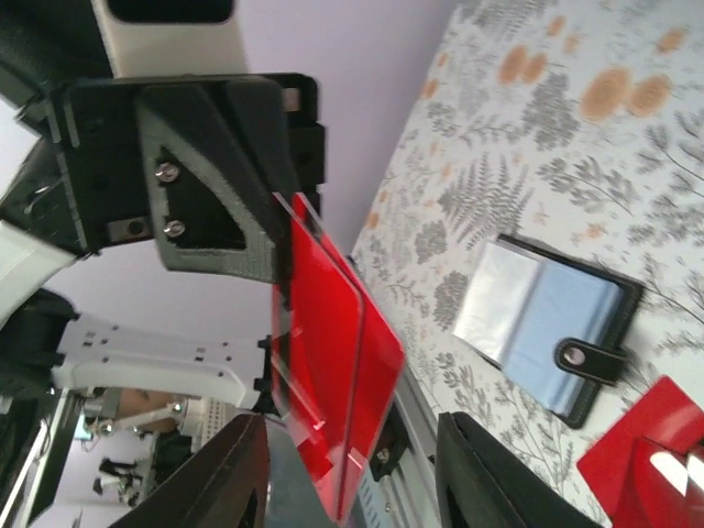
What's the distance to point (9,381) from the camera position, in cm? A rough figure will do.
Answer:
41 centimeters.
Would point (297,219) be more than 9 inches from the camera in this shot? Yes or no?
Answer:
No.
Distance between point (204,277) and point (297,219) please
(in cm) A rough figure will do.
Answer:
71 centimeters.
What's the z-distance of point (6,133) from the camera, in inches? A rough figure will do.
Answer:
24 inches.
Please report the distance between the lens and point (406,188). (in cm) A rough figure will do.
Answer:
64 centimeters.
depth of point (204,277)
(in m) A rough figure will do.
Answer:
0.79 meters.
